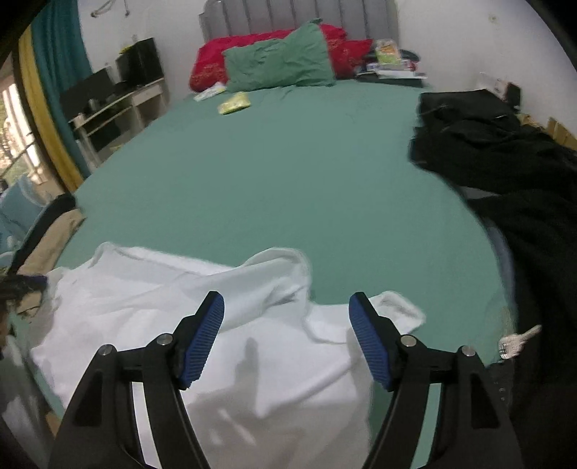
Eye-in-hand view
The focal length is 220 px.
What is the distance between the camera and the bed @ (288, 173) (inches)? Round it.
14
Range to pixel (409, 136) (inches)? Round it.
16
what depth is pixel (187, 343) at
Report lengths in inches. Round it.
3
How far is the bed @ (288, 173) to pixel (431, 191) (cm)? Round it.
23
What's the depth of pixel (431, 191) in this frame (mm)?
281
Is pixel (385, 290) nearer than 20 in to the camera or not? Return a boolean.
True
